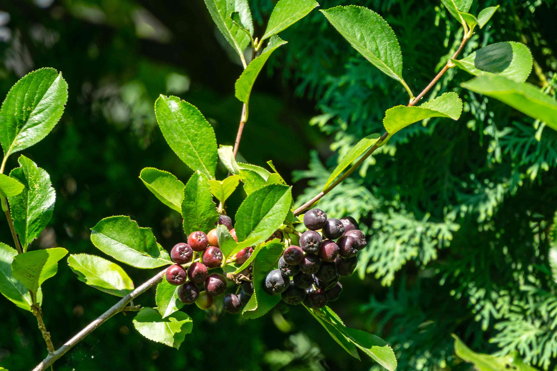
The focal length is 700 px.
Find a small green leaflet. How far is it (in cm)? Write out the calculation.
Pixel: (32, 201)
Edges: (24, 252), (32, 160)
Size in pixels = sqrt((32 - 24)**2 + (252 - 160)**2) = 92 px
True size ~ 4.3 cm
Depth = focal length * true size / size in pixels = 700 * 4.3 / 92 = 32.7 cm
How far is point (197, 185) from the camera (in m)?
0.32
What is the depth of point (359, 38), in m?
0.32
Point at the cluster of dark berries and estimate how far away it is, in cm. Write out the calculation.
Pixel: (317, 261)
Edges: (284, 301), (353, 218)
Size in pixels = sqrt((353 - 284)**2 + (301 - 218)**2) = 108 px
True size ~ 4.8 cm
Depth = focal length * true size / size in pixels = 700 * 4.8 / 108 = 31.1 cm
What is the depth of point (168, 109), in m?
0.34
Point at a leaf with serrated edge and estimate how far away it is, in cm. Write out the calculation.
Pixel: (499, 61)
Edges: (452, 61), (533, 60)
Size in pixels = sqrt((533 - 452)**2 + (61 - 60)**2) = 81 px
True size ~ 3.5 cm
Depth = focal length * true size / size in pixels = 700 * 3.5 / 81 = 30.2 cm
